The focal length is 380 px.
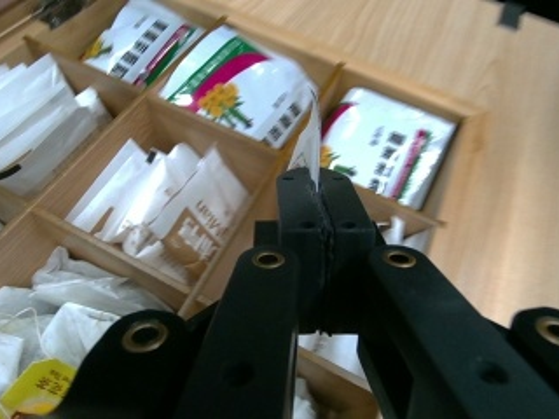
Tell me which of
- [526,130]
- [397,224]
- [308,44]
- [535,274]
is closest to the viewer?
[397,224]

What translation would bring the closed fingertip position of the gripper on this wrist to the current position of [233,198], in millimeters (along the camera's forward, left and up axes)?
(73, 28, 1)

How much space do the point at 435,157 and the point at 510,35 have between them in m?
0.27

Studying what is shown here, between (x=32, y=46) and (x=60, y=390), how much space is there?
0.16m

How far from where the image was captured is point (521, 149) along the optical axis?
0.929 ft

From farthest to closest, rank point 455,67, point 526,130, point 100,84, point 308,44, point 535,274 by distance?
1. point 455,67
2. point 526,130
3. point 535,274
4. point 308,44
5. point 100,84

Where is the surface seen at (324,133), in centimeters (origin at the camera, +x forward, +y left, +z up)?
(19.6, -2.3, 3.9)

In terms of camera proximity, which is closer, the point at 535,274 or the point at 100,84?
the point at 100,84

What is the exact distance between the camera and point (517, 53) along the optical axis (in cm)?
34.8

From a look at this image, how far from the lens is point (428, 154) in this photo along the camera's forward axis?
0.19 meters

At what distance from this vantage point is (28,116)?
0.16 metres

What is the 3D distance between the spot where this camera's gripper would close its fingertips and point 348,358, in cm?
6.2

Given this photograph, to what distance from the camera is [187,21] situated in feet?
0.69

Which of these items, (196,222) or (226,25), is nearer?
(196,222)

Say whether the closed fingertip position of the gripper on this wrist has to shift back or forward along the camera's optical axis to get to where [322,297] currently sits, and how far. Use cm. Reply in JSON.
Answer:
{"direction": "back", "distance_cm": 2.4}

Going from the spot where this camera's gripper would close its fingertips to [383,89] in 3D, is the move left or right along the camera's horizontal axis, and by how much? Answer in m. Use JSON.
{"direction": "right", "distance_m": 0.048}

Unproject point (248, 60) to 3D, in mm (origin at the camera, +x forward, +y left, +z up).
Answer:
(196, 16, 77)

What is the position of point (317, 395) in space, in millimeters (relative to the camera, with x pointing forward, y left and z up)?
(133, -13, -65)

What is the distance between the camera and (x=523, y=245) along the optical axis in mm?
239

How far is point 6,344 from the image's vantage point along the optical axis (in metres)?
0.12

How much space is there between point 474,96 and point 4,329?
1.106 ft

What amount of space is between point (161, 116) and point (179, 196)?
4.7 cm

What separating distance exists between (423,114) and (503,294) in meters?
0.12

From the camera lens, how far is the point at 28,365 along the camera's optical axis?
0.12 metres

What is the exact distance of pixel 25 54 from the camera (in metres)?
0.18

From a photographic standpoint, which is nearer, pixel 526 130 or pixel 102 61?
pixel 102 61

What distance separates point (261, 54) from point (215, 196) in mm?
83
